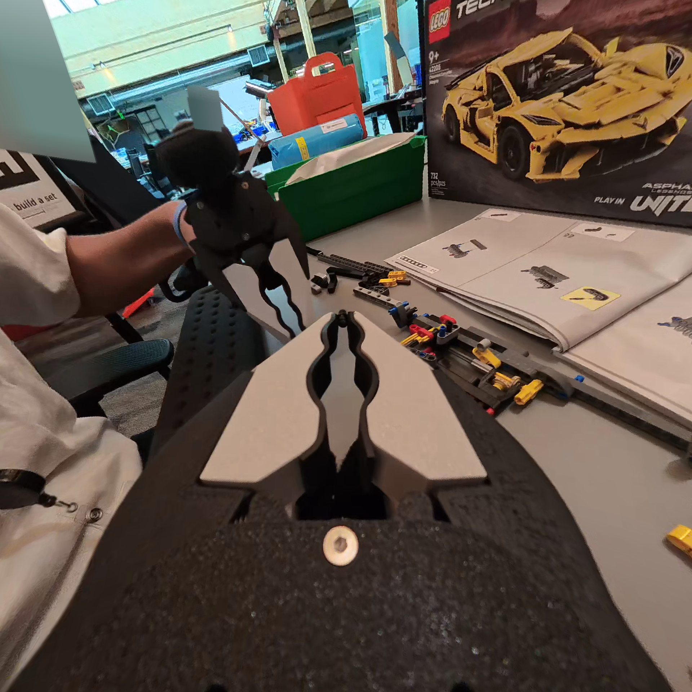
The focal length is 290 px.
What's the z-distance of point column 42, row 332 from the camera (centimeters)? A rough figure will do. 241 centimeters.
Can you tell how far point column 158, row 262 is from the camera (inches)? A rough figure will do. 14 inches.
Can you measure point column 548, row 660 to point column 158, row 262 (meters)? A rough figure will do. 0.43 meters.
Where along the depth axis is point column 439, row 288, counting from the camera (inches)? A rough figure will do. 13 inches.
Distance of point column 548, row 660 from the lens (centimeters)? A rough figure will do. 4 centimeters.
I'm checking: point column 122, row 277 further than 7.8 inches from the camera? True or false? True.
